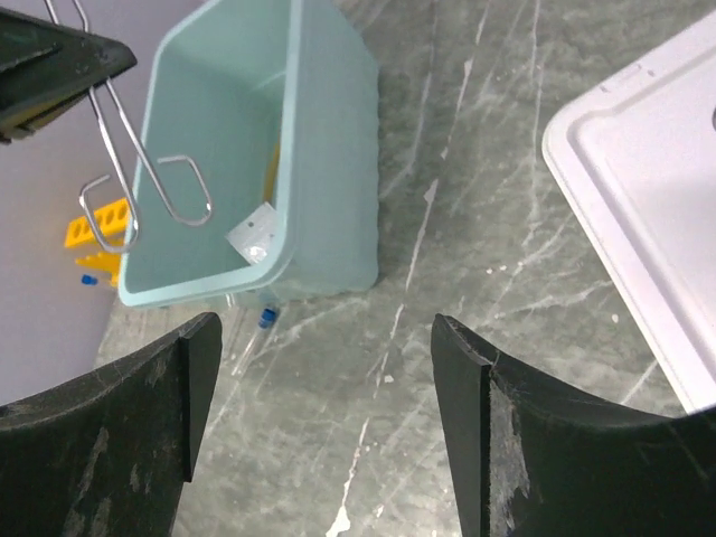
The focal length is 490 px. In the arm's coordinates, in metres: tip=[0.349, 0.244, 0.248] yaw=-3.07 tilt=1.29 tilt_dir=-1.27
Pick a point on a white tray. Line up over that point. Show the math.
White tray: pixel (696, 234)
Spot straight below the gripper: (548, 387)
Error right in the picture: about 0.097 m
Error up in the picture: about 0.082 m
Picture right, in the arm's axes = (cos(yaw), sin(yaw)) = (cos(-3.07), sin(-3.07)) = (-0.997, -0.072)
Picture up, in the arm's axes = (-sin(yaw), cos(yaw)) = (0.072, -0.997)
Move = error right * picture right + error up * picture up = 0.097 * (-0.997, -0.072) + 0.082 * (0.072, -0.997) = (-0.091, -0.089) m
Target = tip + move = (0.349, 0.244) + (-0.091, -0.089) = (0.258, 0.155) m
Distance to move = sqrt((-0.091)^2 + (-0.089)^2) = 0.127 m
Lined up to begin with (within 0.02 m)? 0.127 >= 0.02, so no
